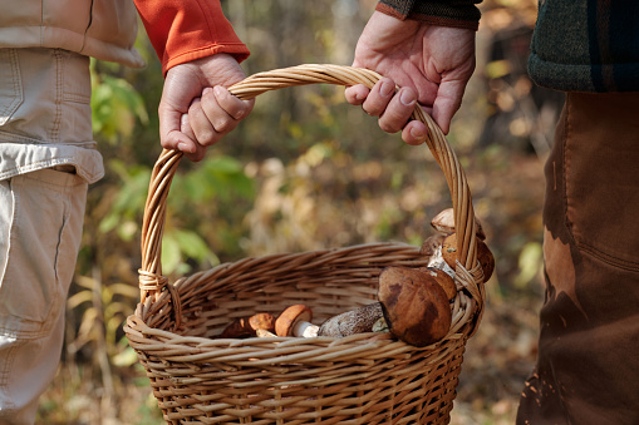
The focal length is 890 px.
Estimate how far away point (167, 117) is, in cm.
87.6
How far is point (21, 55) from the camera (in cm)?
84.9
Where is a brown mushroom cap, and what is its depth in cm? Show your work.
Position in the image: (413, 306)
Edge pixels: (387, 267), (438, 340)
Span in the image = √((438 − 387)² + (340 − 267)²) = 89 px
Real span ≈ 7.5 cm
Depth = focal length × real span / span in the image = 890 × 7.5 / 89 = 75.0 cm
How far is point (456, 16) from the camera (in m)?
0.86
